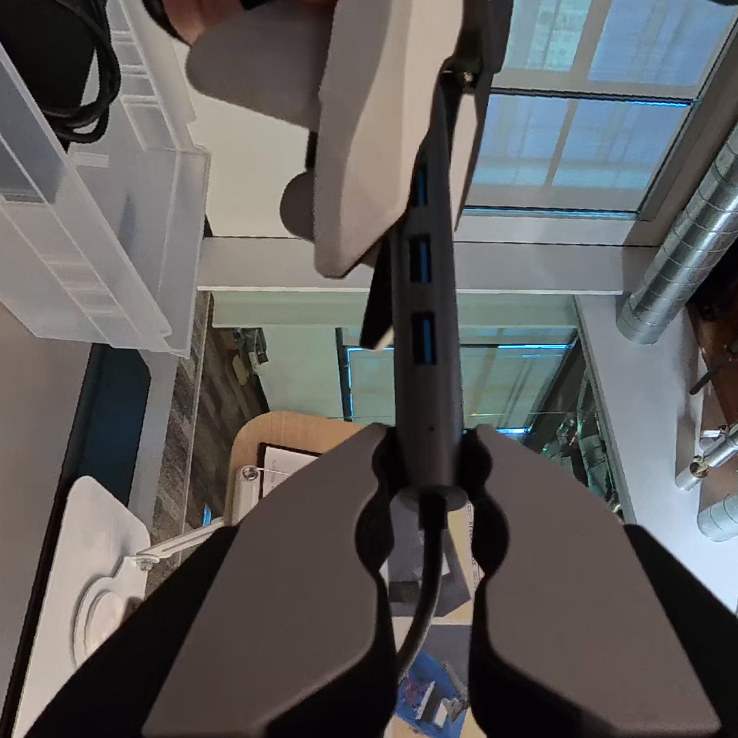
- camera depth of the spot at (x=420, y=354) (meters): 0.12
- sensor-to-spot at (x=241, y=730) distance (meters): 0.06
- estimated depth of the spot at (x=613, y=143) (meters): 3.30
- distant one of the spot at (x=649, y=90), the spot at (x=233, y=403): spot at (x=233, y=403)
- the spot at (x=730, y=206) or the spot at (x=469, y=215) in front: spot at (x=730, y=206)
